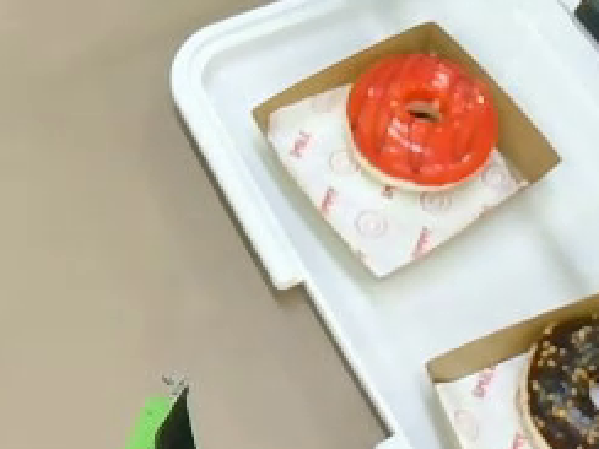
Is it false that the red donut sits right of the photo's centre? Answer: No
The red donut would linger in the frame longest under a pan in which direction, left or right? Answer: Right
